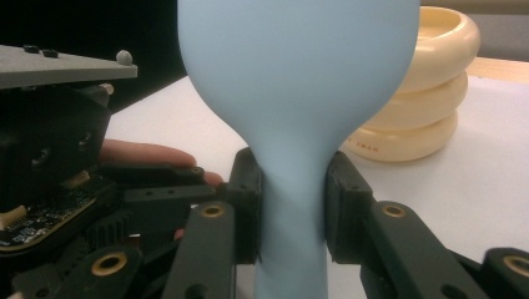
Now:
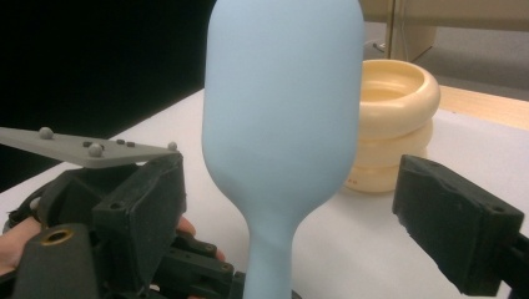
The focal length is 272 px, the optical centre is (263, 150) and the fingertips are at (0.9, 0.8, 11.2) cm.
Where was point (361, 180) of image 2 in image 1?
[382, 147]
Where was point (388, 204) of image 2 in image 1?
[415, 175]
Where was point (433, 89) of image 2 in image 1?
[473, 30]
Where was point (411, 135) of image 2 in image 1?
[444, 87]
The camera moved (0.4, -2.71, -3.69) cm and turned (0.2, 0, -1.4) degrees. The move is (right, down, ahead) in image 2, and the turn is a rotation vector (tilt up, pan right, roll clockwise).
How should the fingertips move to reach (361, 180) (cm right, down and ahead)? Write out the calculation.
Same point in image 1: (382, 147)
Lens distortion: small
With the camera's turn undone = (382, 147) rotated by (-0.2, 0, 1.4) degrees = (382, 151)
Disparity in y = 151 - 180 = -29 px
Pixels from centre = 151 - 150 = 1 px
Depth = (focal length * move down - pixels from centre * move ahead) / disparity = (272 * (-2.71) - 1 * (-3.69)) / (-29) = (-737.12 - (-3.69)) / (-29) = -733.43 / (-29) = 25.3 cm
Right of the camera = (x - centre x) * depth / focal length = (361 - 263) * 25.3 / 272 = 9.1 cm
Down from the camera = (y - centre y) * depth / focal length = (180 - 150) * 25.3 / 272 = 2.8 cm
From the fingertips = (right, down, depth) - fingertips = (9.1, 2.8, 25.3) - (0.9, 0.8, 11.2) = (8.2, 2.0, 14.1) cm
If I closed now, would that point be between the fingertips? no
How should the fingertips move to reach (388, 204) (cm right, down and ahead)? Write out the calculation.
Same point in image 1: (415, 175)
Lens distortion: small
With the camera's turn undone = (415, 175) rotated by (-0.2, 0, 1.4) degrees = (414, 180)
Disparity in x = 414 - 388 = 26 px
Pixels from centre = 414 - 263 = 151 px
Depth = (focal length * move right - pixels from centre * move ahead) / disparity = (272 * 0.4 - 151 * (-3.69)) / 26 = (108.8 - (-557.19)) / 26 = 665.99 / 26 = 25.6 cm
Right of the camera: about 11.9 cm
Down from the camera: about 5.2 cm
From the fingertips = (right, down, depth) - fingertips = (11.9, 5.2, 25.6) - (0.9, 0.8, 11.2) = (11.0, 4.4, 14.4) cm
If I closed now, would that point be between the fingertips? no
